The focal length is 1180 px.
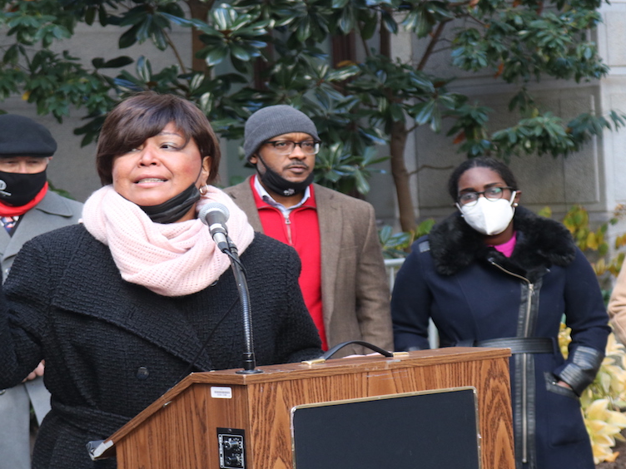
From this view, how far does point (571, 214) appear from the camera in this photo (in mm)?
9616

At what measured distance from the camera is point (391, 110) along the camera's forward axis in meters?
8.39

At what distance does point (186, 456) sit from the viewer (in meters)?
2.14

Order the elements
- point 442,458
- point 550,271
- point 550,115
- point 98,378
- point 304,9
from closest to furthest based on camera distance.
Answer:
1. point 442,458
2. point 98,378
3. point 550,271
4. point 304,9
5. point 550,115

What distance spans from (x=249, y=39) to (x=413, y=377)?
5518 mm

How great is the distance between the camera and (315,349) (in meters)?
2.93

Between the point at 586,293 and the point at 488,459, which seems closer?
the point at 488,459

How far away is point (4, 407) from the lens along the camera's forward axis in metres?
4.36

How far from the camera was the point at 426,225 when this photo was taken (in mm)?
9535

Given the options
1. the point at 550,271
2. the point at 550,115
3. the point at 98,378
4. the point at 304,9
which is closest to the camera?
the point at 98,378

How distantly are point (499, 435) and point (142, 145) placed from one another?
1076 mm

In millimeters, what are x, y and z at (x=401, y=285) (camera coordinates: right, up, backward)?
(369, -214, -4940)

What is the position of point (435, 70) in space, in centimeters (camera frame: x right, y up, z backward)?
(109, 147, -1061)

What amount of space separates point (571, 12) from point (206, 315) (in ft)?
22.8

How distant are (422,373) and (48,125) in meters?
8.32

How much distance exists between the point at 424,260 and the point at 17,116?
173cm

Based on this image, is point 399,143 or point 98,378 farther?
point 399,143

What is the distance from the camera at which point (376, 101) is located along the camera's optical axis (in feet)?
28.0

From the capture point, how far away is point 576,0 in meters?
9.05

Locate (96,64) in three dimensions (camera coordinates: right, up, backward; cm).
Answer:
(-150, 118, -811)

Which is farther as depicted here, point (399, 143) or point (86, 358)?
point (399, 143)

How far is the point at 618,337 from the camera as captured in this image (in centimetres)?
502

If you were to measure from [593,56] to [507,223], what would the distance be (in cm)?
491
